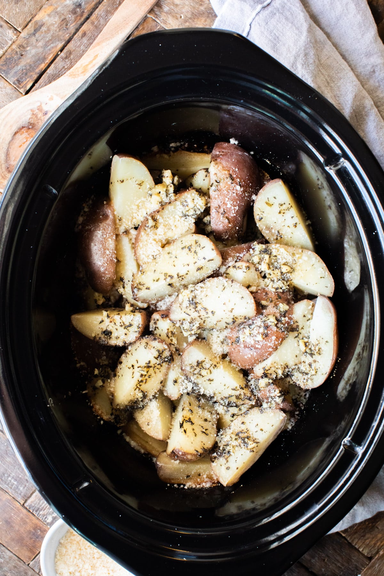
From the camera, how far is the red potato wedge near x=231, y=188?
35.5 centimetres
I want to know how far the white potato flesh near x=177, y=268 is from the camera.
35.5 centimetres
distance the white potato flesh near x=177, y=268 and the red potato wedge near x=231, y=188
6.3 centimetres
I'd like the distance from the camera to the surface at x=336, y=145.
33.0 centimetres
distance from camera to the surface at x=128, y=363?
36.3 centimetres
